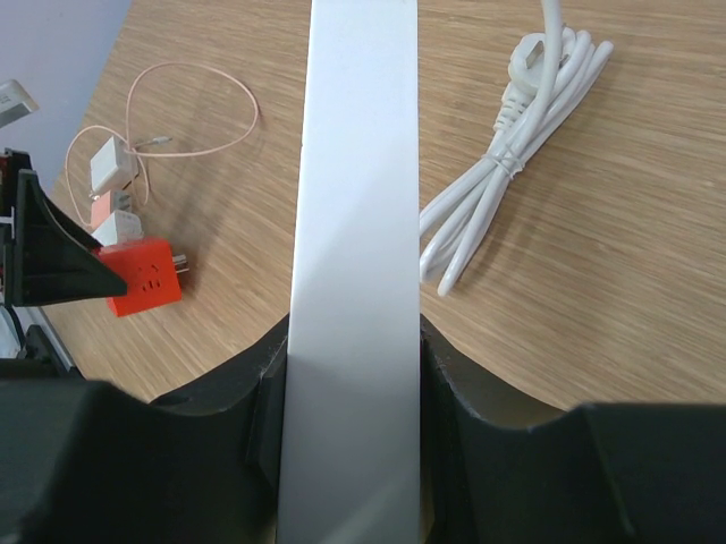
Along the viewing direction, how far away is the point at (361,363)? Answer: 0.104 m
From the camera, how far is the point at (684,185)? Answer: 0.231 m
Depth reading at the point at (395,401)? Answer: 0.102 m
